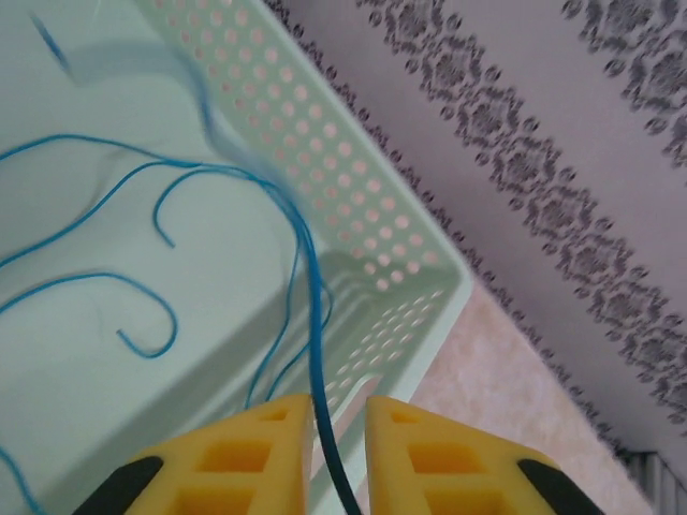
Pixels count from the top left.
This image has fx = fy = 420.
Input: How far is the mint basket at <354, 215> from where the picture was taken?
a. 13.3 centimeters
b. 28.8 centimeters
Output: b
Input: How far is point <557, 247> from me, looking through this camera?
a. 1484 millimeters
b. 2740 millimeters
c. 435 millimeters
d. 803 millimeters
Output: c
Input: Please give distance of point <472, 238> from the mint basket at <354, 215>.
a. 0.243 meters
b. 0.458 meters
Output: a
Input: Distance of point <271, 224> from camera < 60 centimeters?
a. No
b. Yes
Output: b
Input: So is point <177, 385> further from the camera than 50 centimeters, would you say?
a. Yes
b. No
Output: b
